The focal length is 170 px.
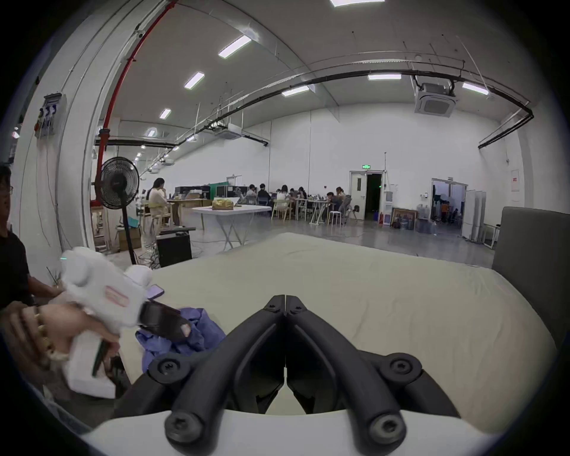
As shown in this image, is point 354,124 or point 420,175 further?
point 354,124

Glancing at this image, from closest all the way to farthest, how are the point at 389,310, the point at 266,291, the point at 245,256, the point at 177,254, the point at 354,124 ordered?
the point at 389,310 < the point at 266,291 < the point at 245,256 < the point at 177,254 < the point at 354,124

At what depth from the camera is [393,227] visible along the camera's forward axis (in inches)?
216.52

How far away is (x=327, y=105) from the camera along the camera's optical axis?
5399mm

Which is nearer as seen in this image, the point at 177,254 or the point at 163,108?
the point at 177,254

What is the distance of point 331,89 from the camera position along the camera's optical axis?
16.794 ft

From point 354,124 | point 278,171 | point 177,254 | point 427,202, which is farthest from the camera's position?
point 278,171

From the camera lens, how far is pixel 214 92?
16.787 feet

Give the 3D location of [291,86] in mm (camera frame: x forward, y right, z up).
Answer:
(3293, 173, 3574)

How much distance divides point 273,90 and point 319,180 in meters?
4.446

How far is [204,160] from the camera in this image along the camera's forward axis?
958.1cm

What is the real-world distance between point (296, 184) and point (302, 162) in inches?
44.84

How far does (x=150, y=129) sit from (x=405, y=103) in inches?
516.90

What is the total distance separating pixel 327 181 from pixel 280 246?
22.427ft

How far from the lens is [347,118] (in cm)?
625.3

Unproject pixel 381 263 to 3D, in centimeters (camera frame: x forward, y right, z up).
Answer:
(90.3, 58.4, -21.3)

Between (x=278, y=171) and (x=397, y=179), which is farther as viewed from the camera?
(x=278, y=171)

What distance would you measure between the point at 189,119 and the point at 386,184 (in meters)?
10.164

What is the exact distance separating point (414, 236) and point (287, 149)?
7035mm

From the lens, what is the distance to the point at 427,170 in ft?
15.872

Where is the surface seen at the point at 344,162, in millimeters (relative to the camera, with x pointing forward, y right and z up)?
(6759, 2627, 2868)

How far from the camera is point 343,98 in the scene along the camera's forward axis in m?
5.622

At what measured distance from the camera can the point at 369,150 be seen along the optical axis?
6074mm
